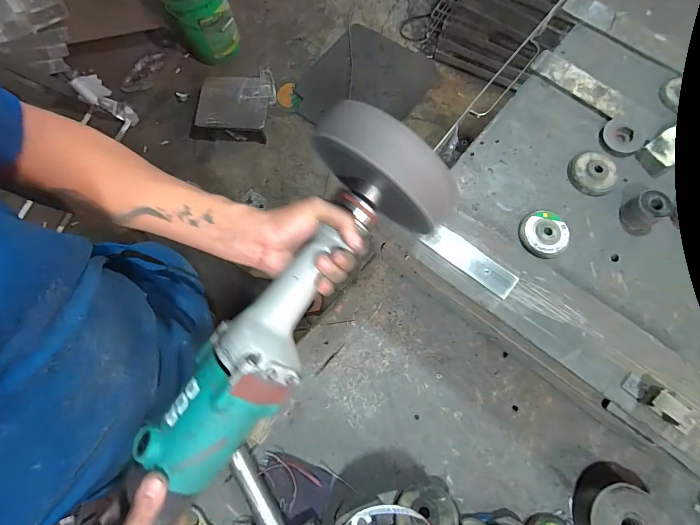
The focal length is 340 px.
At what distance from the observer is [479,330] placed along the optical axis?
0.563 metres

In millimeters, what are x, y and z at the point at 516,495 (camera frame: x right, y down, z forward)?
(244, 342, 501)

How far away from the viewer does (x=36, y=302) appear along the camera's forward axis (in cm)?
21.1

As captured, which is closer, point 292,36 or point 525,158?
point 525,158

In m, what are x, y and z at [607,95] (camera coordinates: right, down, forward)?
(0.500, -0.324, 0.663)

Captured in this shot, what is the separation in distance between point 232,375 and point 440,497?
1.195 ft

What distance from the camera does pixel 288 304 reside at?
1.168 feet

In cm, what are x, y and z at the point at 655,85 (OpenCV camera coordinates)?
(59.1, -34.3, 66.1)

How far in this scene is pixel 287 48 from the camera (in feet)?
6.114

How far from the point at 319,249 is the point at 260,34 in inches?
78.15

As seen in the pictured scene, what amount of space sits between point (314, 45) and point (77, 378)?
6.716ft

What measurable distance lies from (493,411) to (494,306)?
0.694 feet

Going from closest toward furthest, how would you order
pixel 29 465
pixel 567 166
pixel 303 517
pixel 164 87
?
pixel 29 465 → pixel 303 517 → pixel 567 166 → pixel 164 87

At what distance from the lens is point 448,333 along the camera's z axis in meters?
0.566

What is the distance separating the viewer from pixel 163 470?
0.318m

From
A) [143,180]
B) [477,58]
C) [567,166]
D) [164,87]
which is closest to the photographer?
[143,180]

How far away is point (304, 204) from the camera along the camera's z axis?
1.128 feet

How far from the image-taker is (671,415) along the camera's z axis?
0.364 meters

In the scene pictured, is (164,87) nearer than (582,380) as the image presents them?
No

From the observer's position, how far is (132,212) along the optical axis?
0.334 m

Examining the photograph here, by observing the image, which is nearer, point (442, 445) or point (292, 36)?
point (442, 445)

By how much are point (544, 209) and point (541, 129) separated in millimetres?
171

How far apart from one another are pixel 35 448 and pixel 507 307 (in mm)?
454
